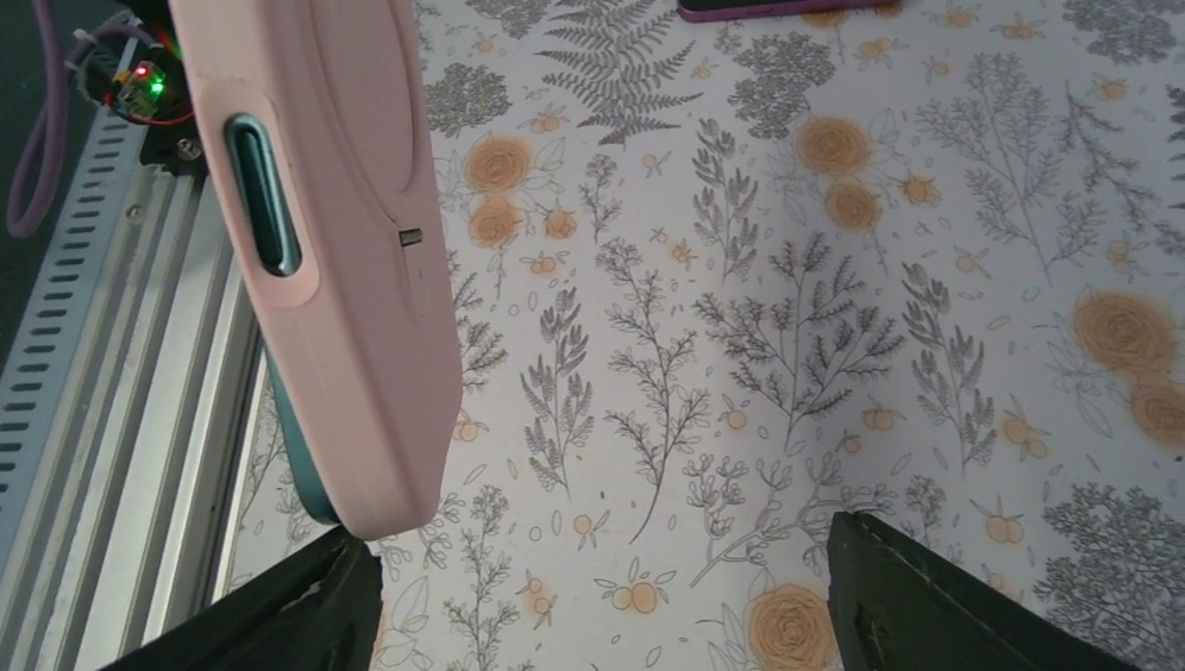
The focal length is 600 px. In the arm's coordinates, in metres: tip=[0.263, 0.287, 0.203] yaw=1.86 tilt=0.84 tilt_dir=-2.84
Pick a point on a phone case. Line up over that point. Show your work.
Phone case: pixel (302, 66)
Going straight down, the gripper lands at: (623, 578)
Gap right in the image ≈ -0.037 m
Gap up in the image ≈ 0.056 m
Image right, in the arm's axes = (cos(yaw), sin(yaw)) = (cos(1.86), sin(1.86)) = (-0.285, 0.958)
Image up, in the arm's axes = (-sin(yaw), cos(yaw)) = (-0.958, -0.285)
Move = gap right × image right + gap up × image up = -0.037 × (-0.285, 0.958) + 0.056 × (-0.958, -0.285) = (-0.043, -0.051) m
Target = tip + move = (0.263, 0.287) + (-0.043, -0.051) = (0.220, 0.236) m
Length of the move = √((-0.043)² + (-0.051)²) = 0.067 m
Lined up before moving (within 0.02 m)? 0.067 ≥ 0.02, so no
